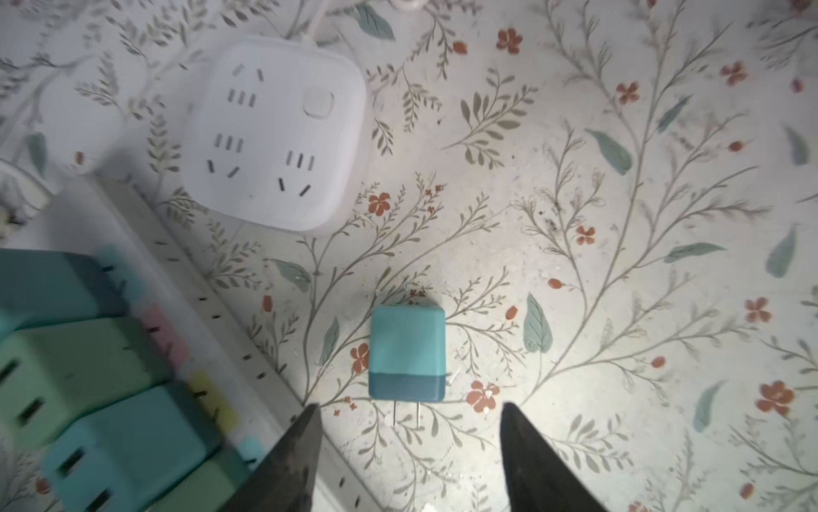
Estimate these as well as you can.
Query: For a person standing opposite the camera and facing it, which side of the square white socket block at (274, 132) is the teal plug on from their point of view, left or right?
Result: left
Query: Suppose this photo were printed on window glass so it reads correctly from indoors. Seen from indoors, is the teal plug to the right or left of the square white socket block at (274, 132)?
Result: right
